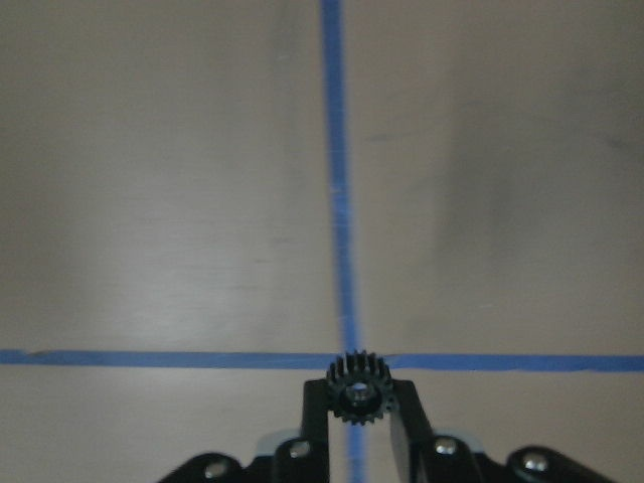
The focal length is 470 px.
**Question:** depth from camera for the spot at (564,256)
**Answer:** 23.4 cm.

**Question:** Nearer to camera: the gear at (358,387), or the spot at (503,443)?
**Answer:** The gear at (358,387).

**Question:** Work out how far the gear at (358,387) is from the spot at (409,170).
**Answer:** 11.8 cm.

**Question:** is the spot at (284,377) closer than 21 cm to the camera
**Answer:** No.

**Question:** The spot at (12,58) is how far from the spot at (503,443)?
**Answer:** 32.9 cm.

**Question:** how far away is the spot at (12,58) from the camera in this shot
**Answer:** 23.1 cm.

